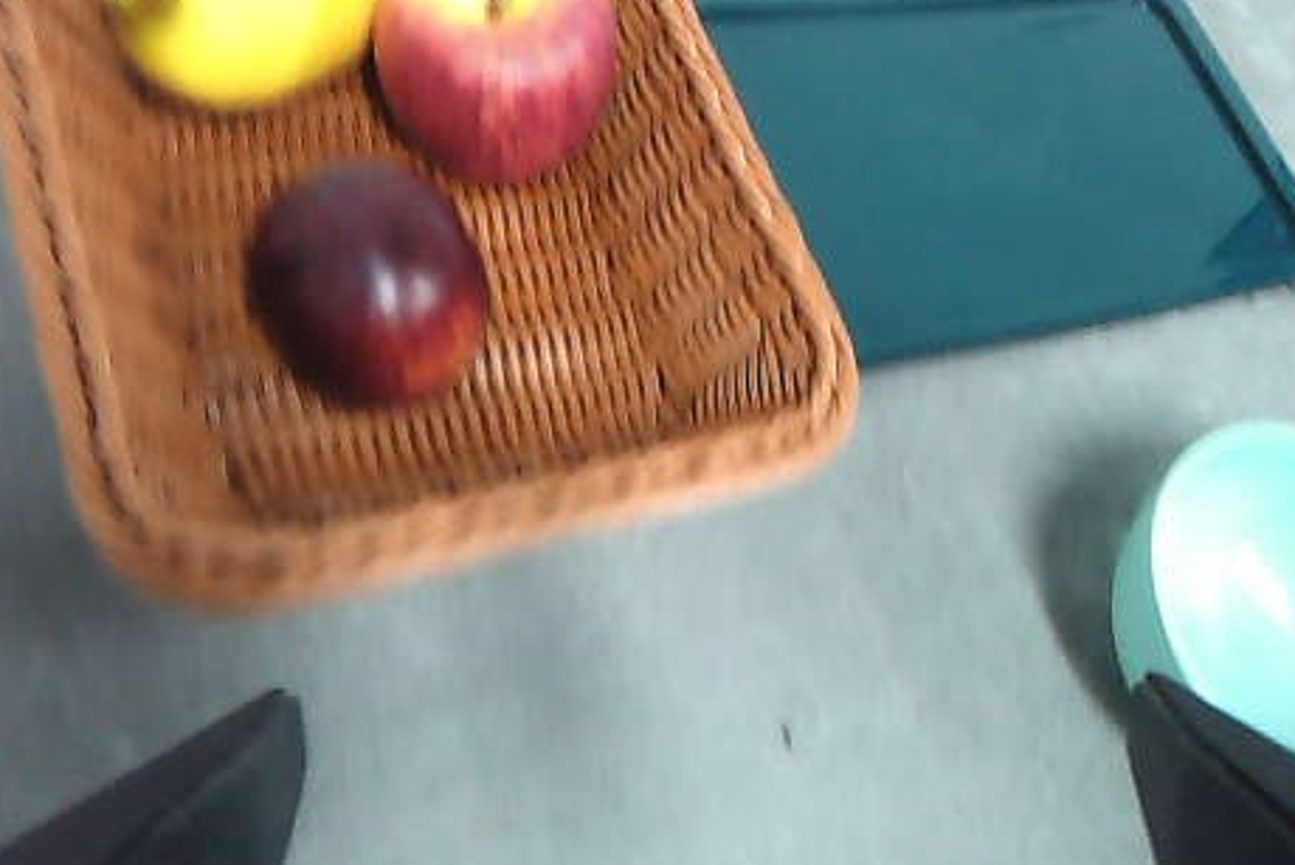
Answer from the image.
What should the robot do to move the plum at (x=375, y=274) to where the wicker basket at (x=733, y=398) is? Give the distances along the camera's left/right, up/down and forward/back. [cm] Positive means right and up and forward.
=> [+8.8, -3.0, +5.5]
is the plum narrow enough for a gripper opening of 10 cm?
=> yes
